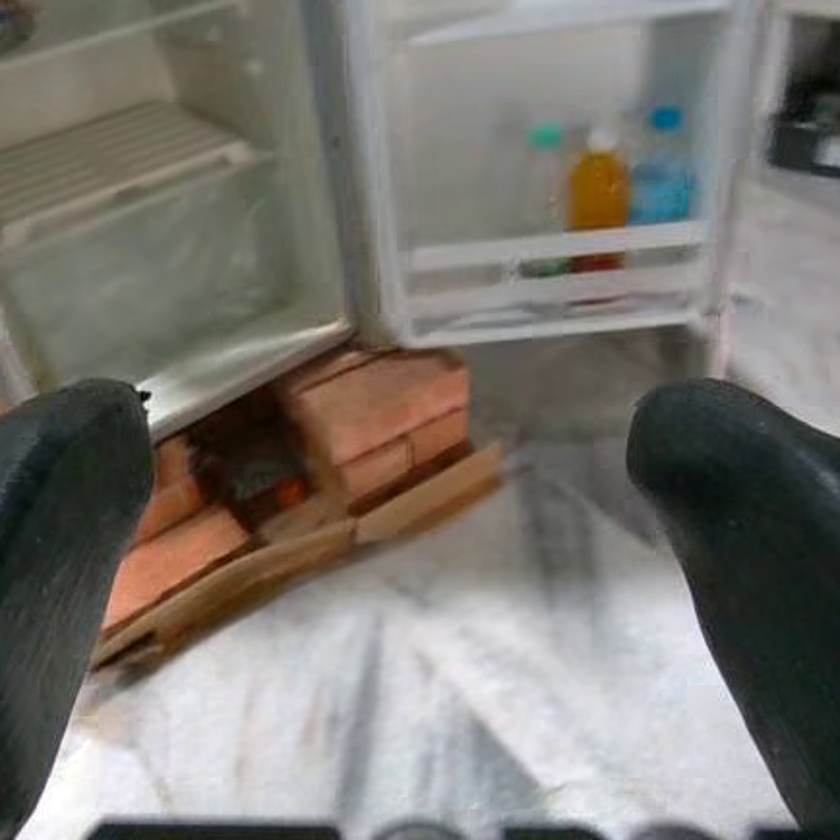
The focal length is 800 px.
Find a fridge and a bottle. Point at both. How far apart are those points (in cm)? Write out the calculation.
Fridge: pixel (188, 148), depth: about 92.2 cm
Bottle: pixel (662, 180), depth: about 83.8 cm
Difference across the image: about 52.2 cm
Depth difference = 92.2 - 83.8 = 8.4 cm
Straight-line distance = sqrt(difference across the image^2 + depth difference^2) = sqrt(52.2^2 + 8.4^2) = 52.9 cm
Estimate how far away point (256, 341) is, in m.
1.014
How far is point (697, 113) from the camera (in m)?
0.804
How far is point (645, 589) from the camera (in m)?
0.941
